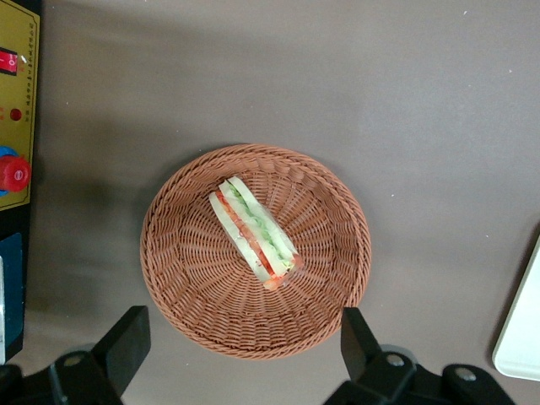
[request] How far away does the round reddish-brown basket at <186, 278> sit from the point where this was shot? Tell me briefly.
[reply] Maybe 18.4 inches.
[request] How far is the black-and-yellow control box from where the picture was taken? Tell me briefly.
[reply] Its depth is about 14.6 inches.
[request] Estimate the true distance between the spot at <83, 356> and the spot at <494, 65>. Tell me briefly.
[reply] Approximately 19.8 inches.
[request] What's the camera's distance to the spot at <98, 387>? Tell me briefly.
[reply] Estimated at 3.4 inches.
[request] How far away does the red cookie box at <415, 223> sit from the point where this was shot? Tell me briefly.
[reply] I can't find the red cookie box in this picture.
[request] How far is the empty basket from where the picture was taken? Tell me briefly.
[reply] I don't see the empty basket anywhere in the frame.
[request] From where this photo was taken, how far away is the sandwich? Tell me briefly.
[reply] The depth is 14.3 inches.
